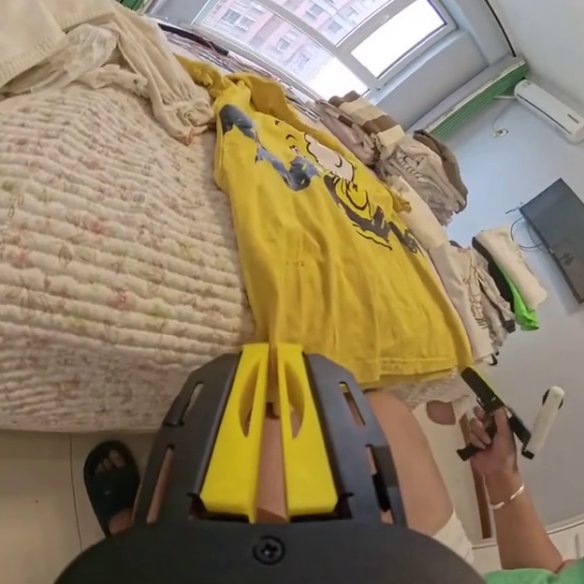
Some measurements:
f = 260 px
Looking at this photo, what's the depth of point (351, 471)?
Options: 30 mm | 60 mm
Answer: 60 mm
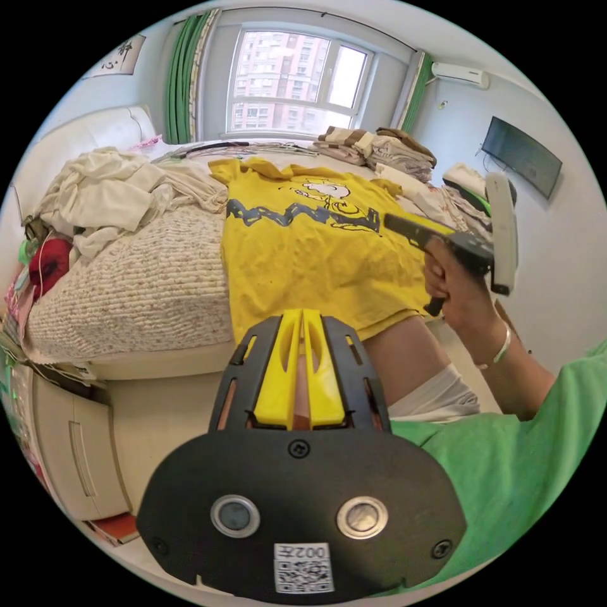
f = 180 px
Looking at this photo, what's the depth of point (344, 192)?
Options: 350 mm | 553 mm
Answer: 553 mm
